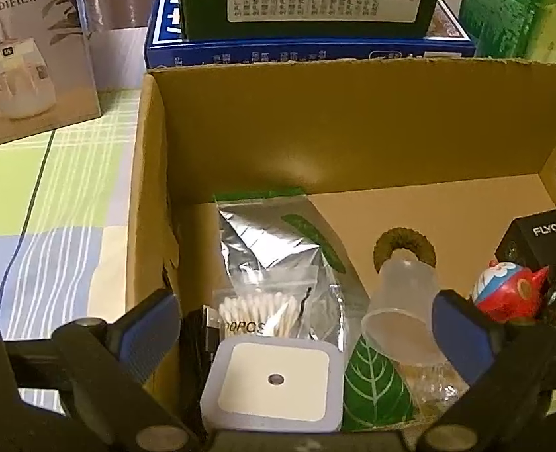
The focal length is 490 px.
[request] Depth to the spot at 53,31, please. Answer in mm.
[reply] It's about 344 millimetres away.
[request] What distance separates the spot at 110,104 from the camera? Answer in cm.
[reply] Looks like 44.4 centimetres.
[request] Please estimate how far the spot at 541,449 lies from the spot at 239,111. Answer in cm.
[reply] The distance is about 27.6 centimetres.
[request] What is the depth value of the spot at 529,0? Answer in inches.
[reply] 14.3 inches from the camera.
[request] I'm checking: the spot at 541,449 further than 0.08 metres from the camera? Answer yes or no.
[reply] no
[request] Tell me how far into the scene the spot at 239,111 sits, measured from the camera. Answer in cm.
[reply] That's 30.4 centimetres.
